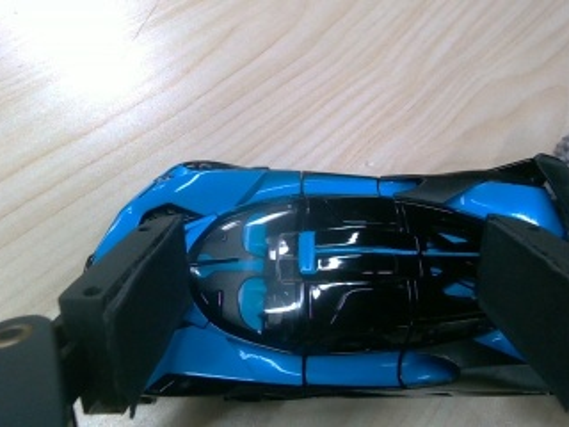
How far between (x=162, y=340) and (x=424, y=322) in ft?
0.203

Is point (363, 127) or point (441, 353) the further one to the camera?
point (363, 127)

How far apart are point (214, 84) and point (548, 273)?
14.5 cm

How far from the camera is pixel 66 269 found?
0.127 meters

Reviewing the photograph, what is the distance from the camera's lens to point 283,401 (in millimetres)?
112

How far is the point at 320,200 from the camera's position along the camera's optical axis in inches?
4.32

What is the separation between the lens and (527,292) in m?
0.071

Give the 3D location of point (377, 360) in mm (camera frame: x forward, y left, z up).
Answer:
(96, -23, -37)

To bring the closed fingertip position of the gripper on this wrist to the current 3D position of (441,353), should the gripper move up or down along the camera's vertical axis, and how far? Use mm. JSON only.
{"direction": "down", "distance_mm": 28}

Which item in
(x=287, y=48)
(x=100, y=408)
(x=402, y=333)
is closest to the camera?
(x=100, y=408)

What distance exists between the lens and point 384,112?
0.167m

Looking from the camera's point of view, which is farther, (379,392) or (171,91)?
(171,91)

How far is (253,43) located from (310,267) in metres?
0.131

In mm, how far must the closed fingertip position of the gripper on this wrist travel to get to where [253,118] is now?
72

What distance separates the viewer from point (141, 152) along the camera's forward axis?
15.0 centimetres

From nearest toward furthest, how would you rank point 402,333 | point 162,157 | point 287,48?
1. point 402,333
2. point 162,157
3. point 287,48

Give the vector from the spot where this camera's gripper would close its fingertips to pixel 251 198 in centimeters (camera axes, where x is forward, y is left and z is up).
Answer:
(0.3, 2.3, 1.2)

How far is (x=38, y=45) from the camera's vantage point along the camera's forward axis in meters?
0.174

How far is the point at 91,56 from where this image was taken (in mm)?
173

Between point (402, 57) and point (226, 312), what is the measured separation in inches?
5.91

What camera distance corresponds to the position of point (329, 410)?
11.2cm

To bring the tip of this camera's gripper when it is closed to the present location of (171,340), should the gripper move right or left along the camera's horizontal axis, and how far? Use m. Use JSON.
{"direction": "left", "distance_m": 0.040}

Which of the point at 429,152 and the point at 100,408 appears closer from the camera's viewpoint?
the point at 100,408

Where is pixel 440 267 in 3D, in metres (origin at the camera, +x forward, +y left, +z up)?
(0.097, -0.040, -0.014)

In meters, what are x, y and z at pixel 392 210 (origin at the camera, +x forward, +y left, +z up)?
(0.105, -0.030, 0.001)

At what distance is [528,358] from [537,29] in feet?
0.672

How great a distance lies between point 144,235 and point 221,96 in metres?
0.101
